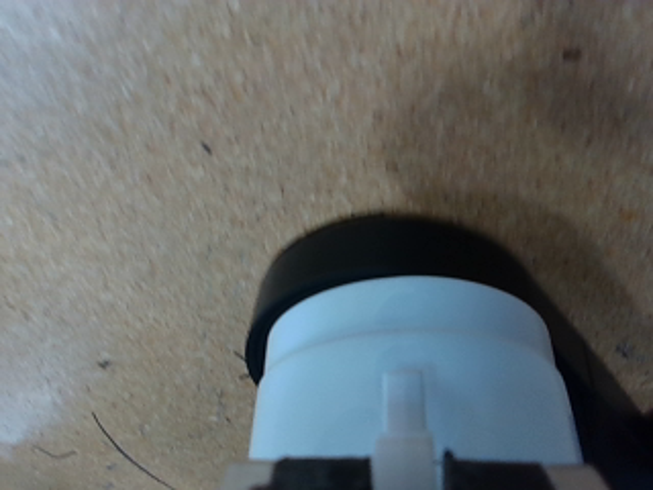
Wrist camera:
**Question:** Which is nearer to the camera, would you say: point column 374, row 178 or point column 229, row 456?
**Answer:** Point column 374, row 178 is nearer the lens.

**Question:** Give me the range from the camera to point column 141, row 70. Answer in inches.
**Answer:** I'd say 7.8 inches.

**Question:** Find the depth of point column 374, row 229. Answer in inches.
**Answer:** That's 8.8 inches.

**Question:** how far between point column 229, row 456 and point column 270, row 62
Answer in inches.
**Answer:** Close to 10.3 inches.

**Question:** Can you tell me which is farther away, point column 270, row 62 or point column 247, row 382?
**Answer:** That would be point column 247, row 382.

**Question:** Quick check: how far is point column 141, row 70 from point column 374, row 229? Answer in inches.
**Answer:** About 3.7 inches apart.

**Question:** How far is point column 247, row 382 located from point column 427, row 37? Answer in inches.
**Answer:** Close to 7.9 inches.

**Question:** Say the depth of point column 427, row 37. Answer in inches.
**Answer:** That's 7.2 inches.

